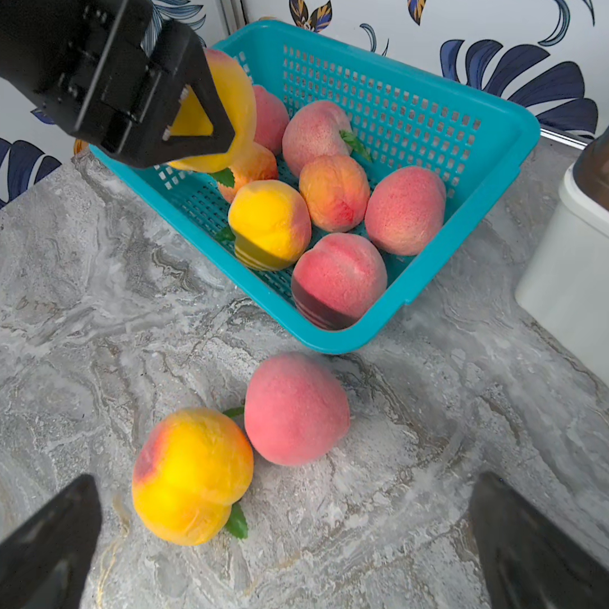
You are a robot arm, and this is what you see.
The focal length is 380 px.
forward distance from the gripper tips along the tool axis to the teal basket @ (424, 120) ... 0.33 meters.
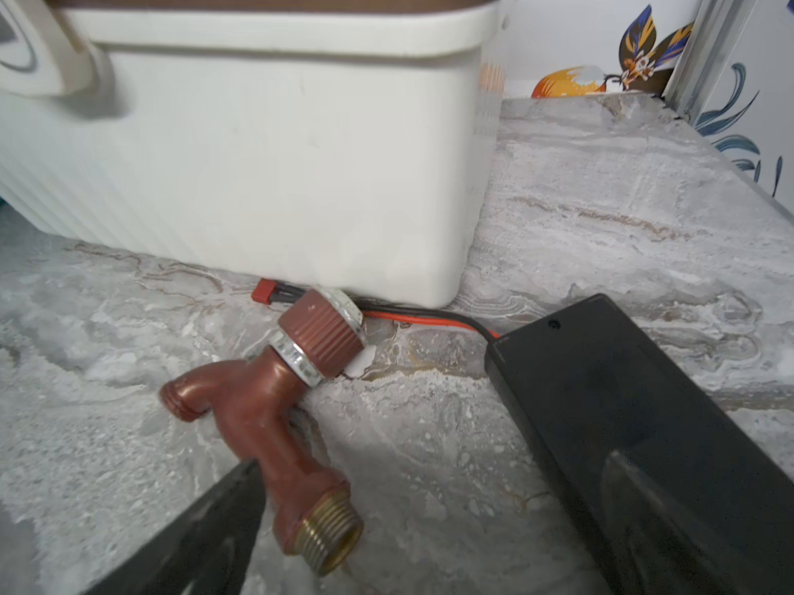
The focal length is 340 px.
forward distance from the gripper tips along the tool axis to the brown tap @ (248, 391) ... 0.05 meters.
